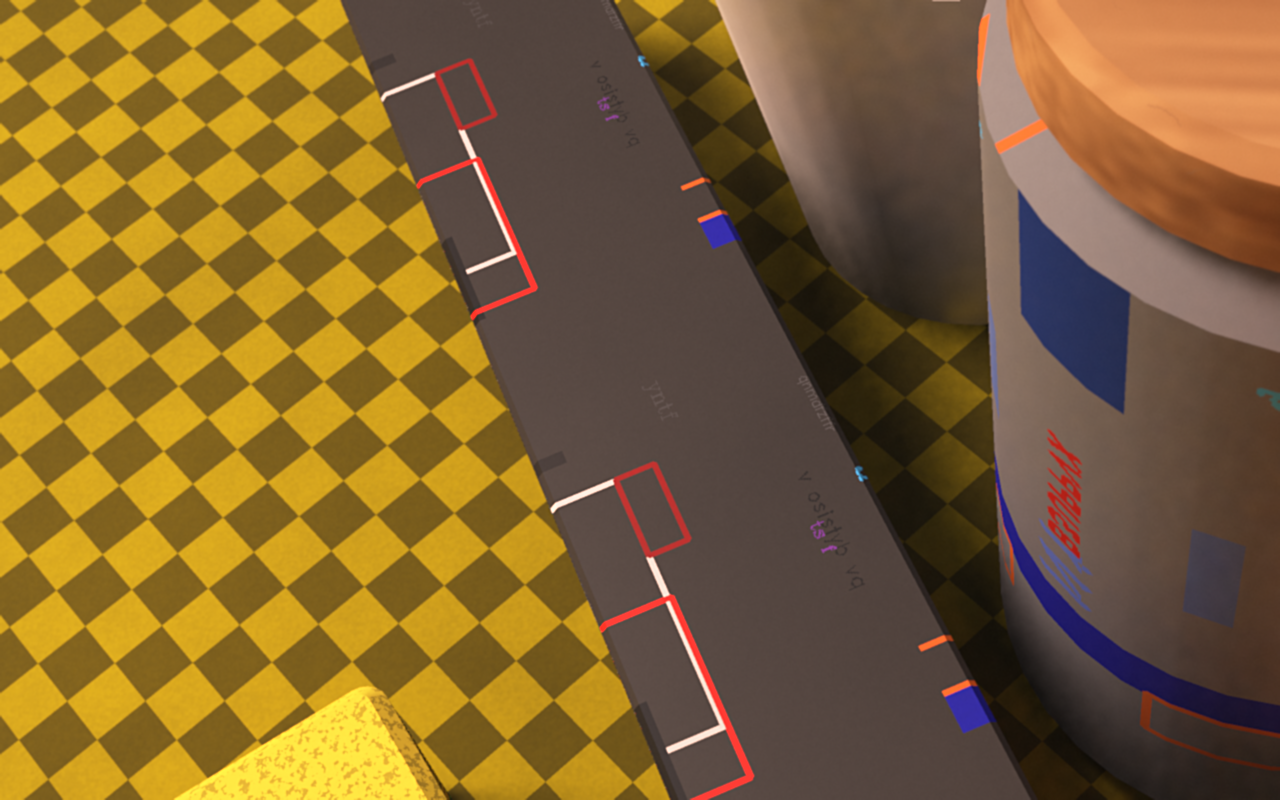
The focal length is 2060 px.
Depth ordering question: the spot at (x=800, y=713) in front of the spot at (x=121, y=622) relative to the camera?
yes
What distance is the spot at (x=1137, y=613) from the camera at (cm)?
Looks like 22.6cm.
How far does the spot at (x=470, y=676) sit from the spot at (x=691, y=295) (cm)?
It's about 6.9cm.
